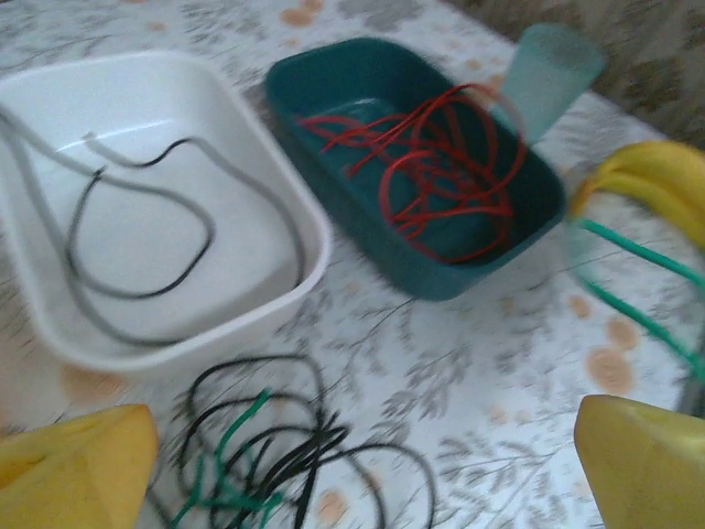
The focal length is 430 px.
The end effector points straight at the teal tray near x=331, y=132 after shifting 2.7 cm left and 0.7 cm up.
Relative to where the gripper currently aims, the pale green cup near x=556, y=72 lies 17.0 cm right and 6.1 cm up.
The Euclidean distance from the gripper fingertips to the banana near x=650, y=176 is 43.8 cm.
The approach-axis offset between the TCP and the white tray near x=314, y=237 is 19.1 cm.
The horizontal offset in the image from the tool tip to the white tray near x=314, y=237 is 3.0 cm left.
In the pointing direction, the distance still to close between the jaws and the pale green cup near x=556, y=72 is 33.5 cm.
